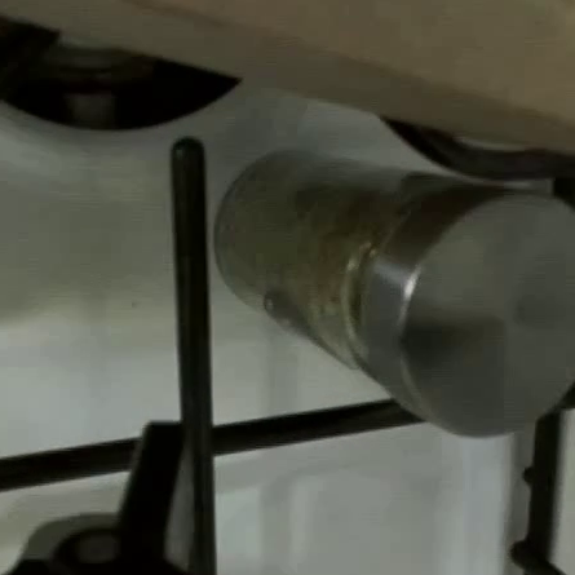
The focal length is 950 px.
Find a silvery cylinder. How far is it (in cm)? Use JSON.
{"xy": [438, 281], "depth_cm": 16.0}
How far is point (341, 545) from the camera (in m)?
0.28
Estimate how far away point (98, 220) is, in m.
0.23
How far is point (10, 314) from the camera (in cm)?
22.9
